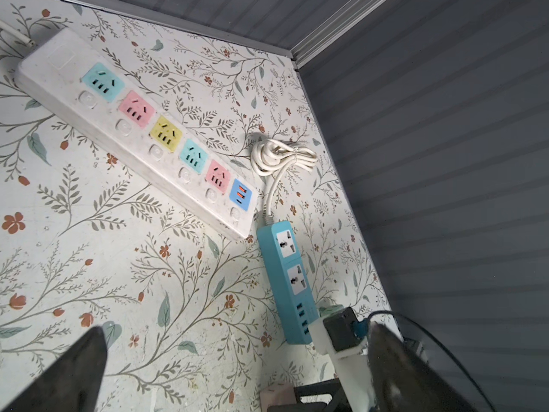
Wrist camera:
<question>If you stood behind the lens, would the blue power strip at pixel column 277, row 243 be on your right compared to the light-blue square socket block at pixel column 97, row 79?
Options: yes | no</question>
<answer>yes</answer>
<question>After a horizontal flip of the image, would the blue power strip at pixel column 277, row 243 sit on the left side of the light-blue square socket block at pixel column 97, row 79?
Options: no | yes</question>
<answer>yes</answer>
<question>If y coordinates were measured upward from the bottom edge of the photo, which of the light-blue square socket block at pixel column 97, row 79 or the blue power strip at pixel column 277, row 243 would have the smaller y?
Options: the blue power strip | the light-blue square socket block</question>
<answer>the blue power strip</answer>
